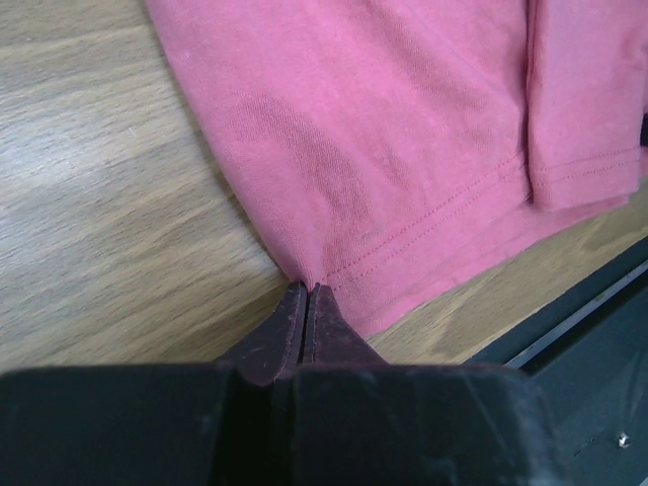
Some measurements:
Q1. Order pixel 545,80 and pixel 93,371 by distance to the camera: which is closest?
A1. The nearer to the camera, of pixel 545,80 and pixel 93,371, is pixel 93,371.

Q2. For this photo, is pixel 500,146 or pixel 523,320 closer to the camera?
A2. In the depth comparison of pixel 500,146 and pixel 523,320, the closer one is pixel 500,146.

Q3. How far from the camera would you say pixel 218,304 is? Roughly is fine.
A3. From the lens, pixel 218,304 is about 14 cm away.

Q4. Compute the depth of pixel 17,433 in camera coordinates. Roughly is fine.
A4. The range from the camera to pixel 17,433 is 3 cm.

Q5. For this image, determine the depth of pixel 386,30. Roughly is fine.
A5. The depth of pixel 386,30 is 15 cm.

